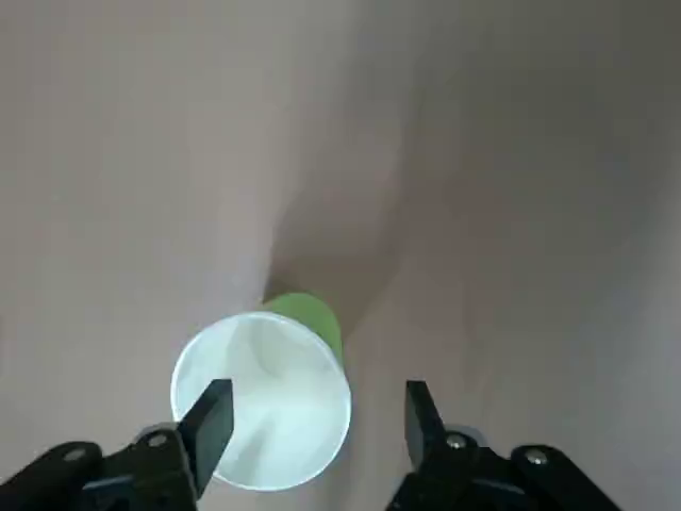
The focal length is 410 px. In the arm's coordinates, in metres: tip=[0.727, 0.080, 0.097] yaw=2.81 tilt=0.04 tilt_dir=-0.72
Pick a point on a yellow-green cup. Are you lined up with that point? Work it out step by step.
Yellow-green cup: pixel (265, 398)
Where the gripper would land: (334, 340)
Offset right in the image ≈ -0.037 m
Offset up in the image ≈ -0.031 m
Image right, in the arm's axes = (cos(yaw), sin(yaw)) = (cos(2.81), sin(2.81)) = (-0.946, 0.326)
Image up, in the arm's axes = (-sin(yaw), cos(yaw)) = (-0.326, -0.946)
Move = offset right × image right + offset up × image up = -0.037 × (-0.946, 0.326) + (-0.031) × (-0.326, -0.946) = (0.045, 0.017) m
Goal = tip + move = (0.727, 0.080) + (0.045, 0.017) = (0.772, 0.097) m
Distance to move = √(0.045² + 0.017²) = 0.048 m
Lined up (within 0.02 m)? 0.048 ≥ 0.02, so no
